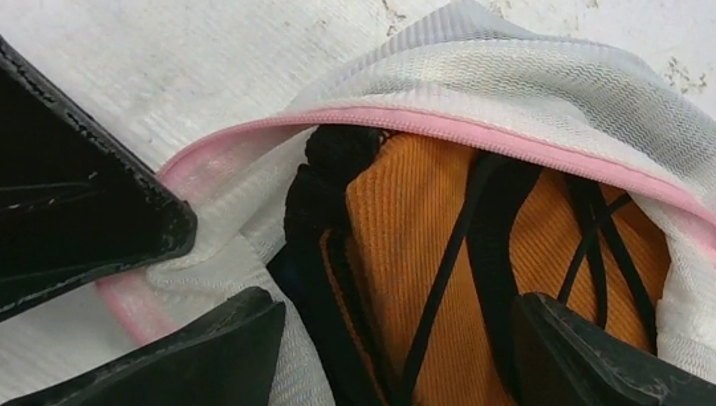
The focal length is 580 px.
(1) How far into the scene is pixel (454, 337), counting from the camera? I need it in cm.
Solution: about 14.2 centimeters
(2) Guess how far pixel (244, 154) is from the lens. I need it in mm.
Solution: about 158 millimeters
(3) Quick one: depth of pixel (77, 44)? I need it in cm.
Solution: about 22.3 centimeters
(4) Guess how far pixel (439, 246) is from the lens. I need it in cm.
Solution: about 14.1 centimeters
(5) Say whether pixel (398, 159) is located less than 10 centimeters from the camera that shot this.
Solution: no
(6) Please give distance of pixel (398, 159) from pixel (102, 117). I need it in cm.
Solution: about 13.6 centimeters
